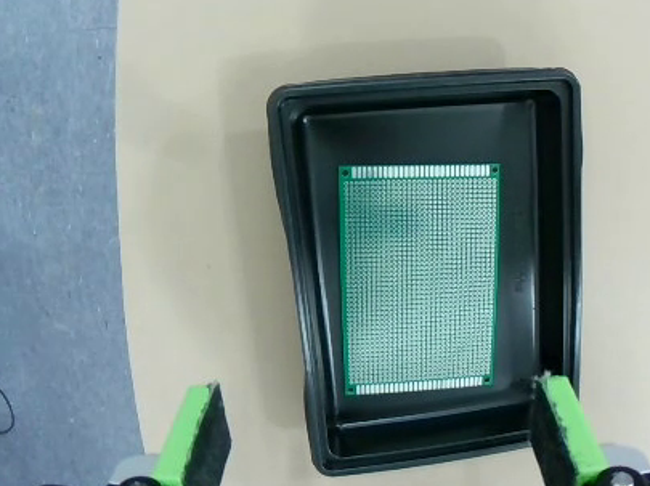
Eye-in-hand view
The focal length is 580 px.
Pixel x=511, y=342 is at a depth of 29cm.
Of pixel x=262, y=275 and pixel x=575, y=432, the more remote from the camera is pixel x=262, y=275.
Along the camera's viewing axis, pixel x=37, y=101 is 110cm out.
